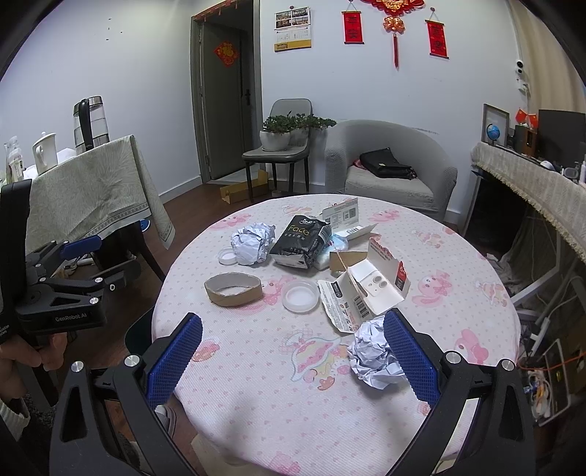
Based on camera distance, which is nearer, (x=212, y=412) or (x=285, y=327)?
(x=212, y=412)

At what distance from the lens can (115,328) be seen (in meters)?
0.739

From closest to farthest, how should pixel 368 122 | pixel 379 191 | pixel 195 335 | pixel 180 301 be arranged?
pixel 195 335, pixel 180 301, pixel 379 191, pixel 368 122

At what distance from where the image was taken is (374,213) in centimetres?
40.8

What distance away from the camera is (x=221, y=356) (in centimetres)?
17.7

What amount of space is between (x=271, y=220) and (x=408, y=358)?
0.334m

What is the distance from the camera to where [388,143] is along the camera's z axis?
1.322m

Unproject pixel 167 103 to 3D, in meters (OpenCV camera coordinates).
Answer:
(-1.209, -1.390, 1.598)

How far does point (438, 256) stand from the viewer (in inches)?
11.31

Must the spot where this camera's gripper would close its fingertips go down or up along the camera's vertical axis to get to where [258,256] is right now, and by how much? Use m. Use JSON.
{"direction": "up", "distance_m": 0.024}

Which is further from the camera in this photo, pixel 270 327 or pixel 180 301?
pixel 180 301

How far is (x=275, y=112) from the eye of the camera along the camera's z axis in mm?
1559

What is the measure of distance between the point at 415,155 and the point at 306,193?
0.985 meters

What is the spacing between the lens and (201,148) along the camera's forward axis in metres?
2.196

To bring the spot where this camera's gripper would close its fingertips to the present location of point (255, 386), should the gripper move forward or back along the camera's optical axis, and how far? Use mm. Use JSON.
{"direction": "forward", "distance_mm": 25}

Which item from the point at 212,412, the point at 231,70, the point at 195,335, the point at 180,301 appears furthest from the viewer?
the point at 231,70

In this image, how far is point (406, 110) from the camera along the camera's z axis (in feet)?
4.020

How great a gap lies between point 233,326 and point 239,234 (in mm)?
129

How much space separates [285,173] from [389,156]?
92.5 cm

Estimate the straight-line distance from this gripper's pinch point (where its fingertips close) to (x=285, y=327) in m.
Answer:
0.087

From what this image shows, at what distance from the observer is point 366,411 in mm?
130

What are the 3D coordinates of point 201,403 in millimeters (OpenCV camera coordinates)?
(-72, 125, 136)

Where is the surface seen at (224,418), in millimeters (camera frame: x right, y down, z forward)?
(-52, 130, 128)

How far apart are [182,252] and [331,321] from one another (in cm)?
23.9

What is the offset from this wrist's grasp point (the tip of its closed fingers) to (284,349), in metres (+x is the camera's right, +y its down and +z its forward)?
(-0.009, 0.055, 0.055)

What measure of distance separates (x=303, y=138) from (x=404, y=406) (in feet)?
5.523

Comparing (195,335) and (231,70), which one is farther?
(231,70)
